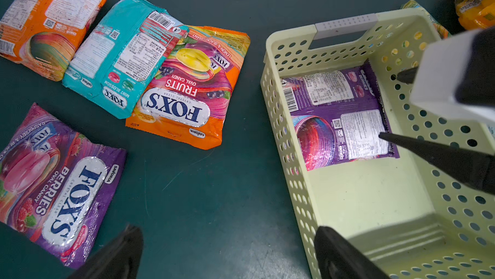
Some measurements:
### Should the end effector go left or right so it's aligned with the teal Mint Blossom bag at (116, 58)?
Left

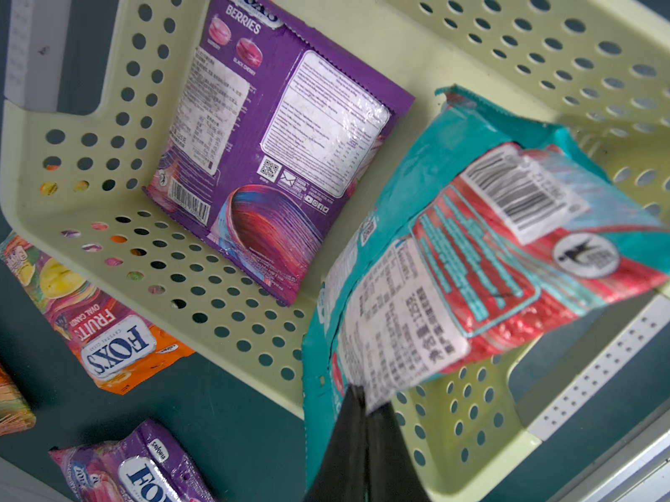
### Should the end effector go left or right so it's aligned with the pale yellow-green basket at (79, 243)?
Left

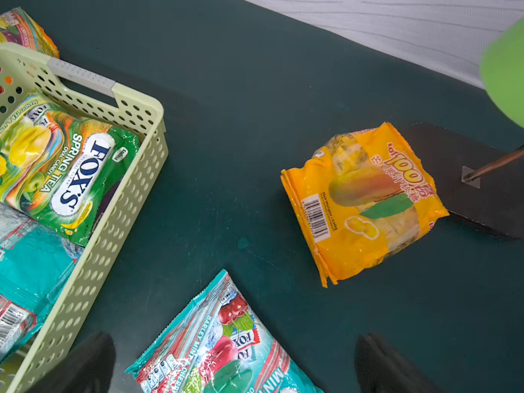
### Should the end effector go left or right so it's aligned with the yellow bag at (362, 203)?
Right

